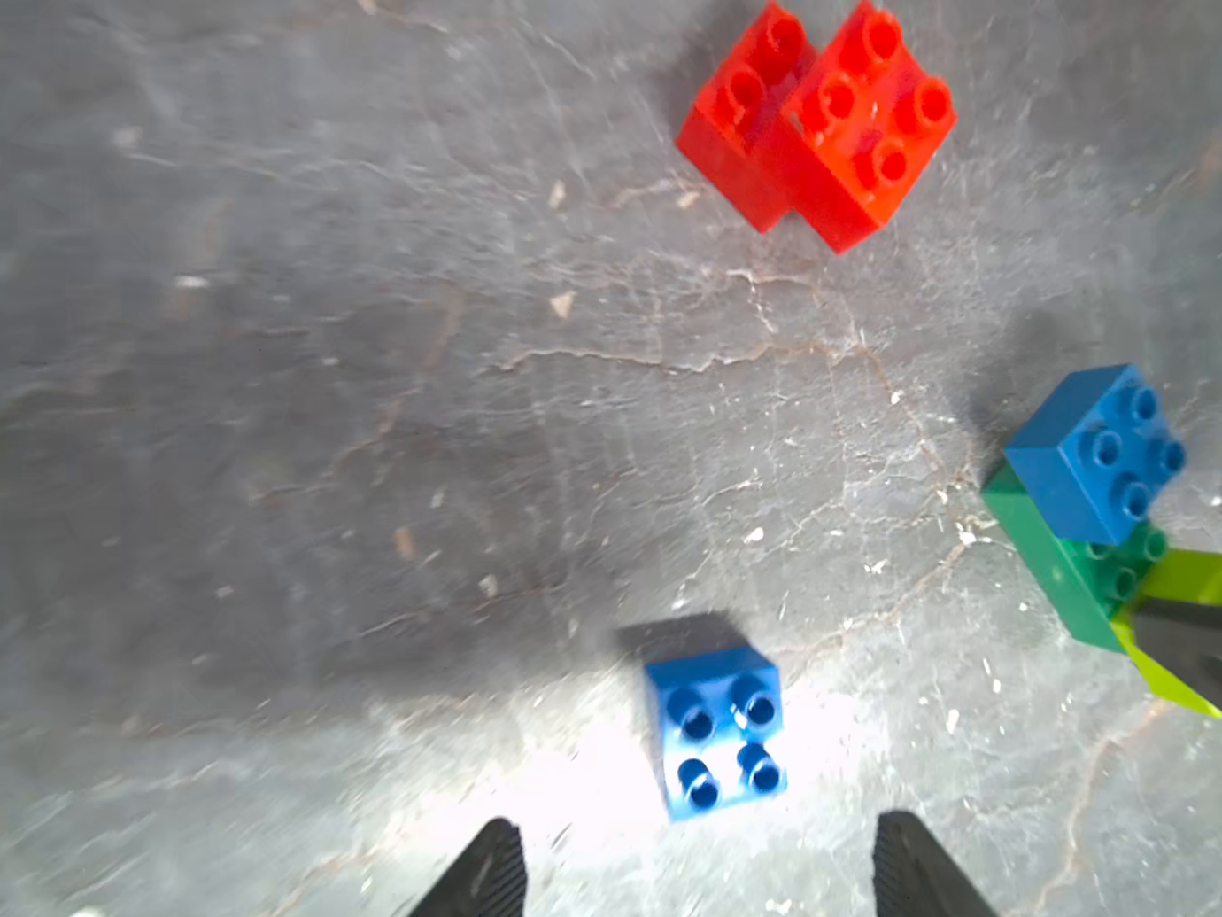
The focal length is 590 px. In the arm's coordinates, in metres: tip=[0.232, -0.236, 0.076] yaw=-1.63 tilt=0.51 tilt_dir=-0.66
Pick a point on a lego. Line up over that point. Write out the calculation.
Lego: at (1086, 573)
Going straight down, the gripper lands at: (617, 706)
Error right in the image ~ 0.137 m
Error up in the image ~ 0.030 m
Image right, in the arm's axes = (cos(yaw), sin(yaw)) = (cos(-1.63), sin(-1.63)) = (-0.059, -0.998)
Image up, in the arm's axes = (-sin(yaw), cos(yaw)) = (0.998, -0.059)
Move = error right * image right + error up * image up = 0.137 * (-0.059, -0.998) + 0.030 * (0.998, -0.059) = (0.022, -0.138) m
Target = tip + move = (0.232, -0.236) + (0.022, -0.138) = (0.254, -0.374) m
Distance to move = sqrt(0.022**2 + (-0.138)**2) = 0.140 m
Lined up to begin with (within 0.02 m)? 0.140 >= 0.02, so no
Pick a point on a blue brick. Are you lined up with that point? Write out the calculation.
Blue brick: at (1092, 455)
Going straight down, the gripper lands at: (617, 706)
Error right in the image ~ 0.115 m
Error up in the image ~ 0.062 m
Image right, in the arm's axes = (cos(yaw), sin(yaw)) = (cos(-1.63), sin(-1.63)) = (-0.059, -0.998)
Image up, in the arm's axes = (-sin(yaw), cos(yaw)) = (0.998, -0.059)
Move = error right * image right + error up * image up = 0.115 * (-0.059, -0.998) + 0.062 * (0.998, -0.059) = (0.055, -0.118) m
Target = tip + move = (0.232, -0.236) + (0.055, -0.118) = (0.287, -0.354) m
Distance to move = sqrt(0.055**2 + (-0.118)**2) = 0.130 m
Lined up (within 0.02 m)? 0.130 >= 0.02, so no
